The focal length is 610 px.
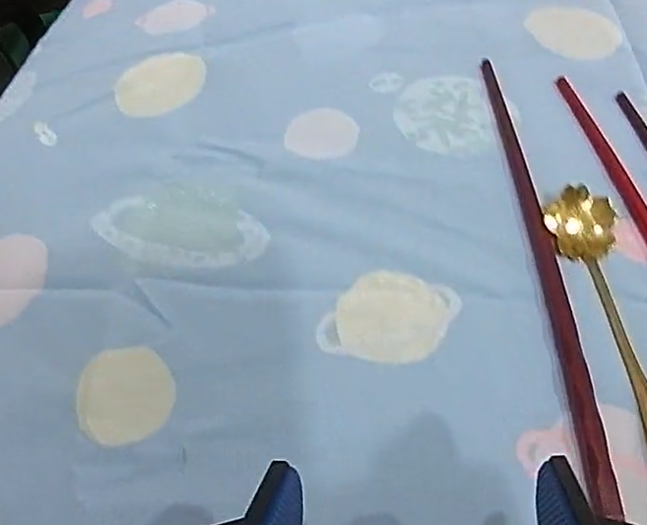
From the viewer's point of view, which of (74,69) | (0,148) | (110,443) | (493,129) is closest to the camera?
(110,443)

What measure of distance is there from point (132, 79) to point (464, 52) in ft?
0.53

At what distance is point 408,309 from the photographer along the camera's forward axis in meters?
0.19

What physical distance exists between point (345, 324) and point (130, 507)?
0.289 feet

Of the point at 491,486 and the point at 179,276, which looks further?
the point at 179,276

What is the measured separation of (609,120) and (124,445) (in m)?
0.22

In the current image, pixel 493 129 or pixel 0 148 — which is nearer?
pixel 493 129

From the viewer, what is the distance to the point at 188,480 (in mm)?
167

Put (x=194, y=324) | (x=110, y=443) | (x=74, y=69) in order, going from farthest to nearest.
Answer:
1. (x=74, y=69)
2. (x=194, y=324)
3. (x=110, y=443)

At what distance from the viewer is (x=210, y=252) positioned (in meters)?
0.21

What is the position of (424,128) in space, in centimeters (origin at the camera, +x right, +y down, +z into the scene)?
(4.0, -5.4, 23.8)

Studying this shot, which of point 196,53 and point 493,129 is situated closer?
point 493,129

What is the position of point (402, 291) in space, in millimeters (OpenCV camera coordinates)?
(26, 9, 196)

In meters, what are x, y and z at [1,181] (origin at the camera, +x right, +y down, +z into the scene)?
(-0.151, -0.039, 0.253)

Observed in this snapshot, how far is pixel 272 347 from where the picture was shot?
0.621 ft

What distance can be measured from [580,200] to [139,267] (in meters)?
0.16

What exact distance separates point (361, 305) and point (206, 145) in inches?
4.00

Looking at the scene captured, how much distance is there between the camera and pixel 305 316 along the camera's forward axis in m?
0.19

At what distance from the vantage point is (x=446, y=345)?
183mm

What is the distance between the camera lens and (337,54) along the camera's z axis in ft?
0.90

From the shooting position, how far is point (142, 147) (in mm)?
251

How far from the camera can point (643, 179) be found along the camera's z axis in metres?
0.21

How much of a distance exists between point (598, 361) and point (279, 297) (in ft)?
0.34
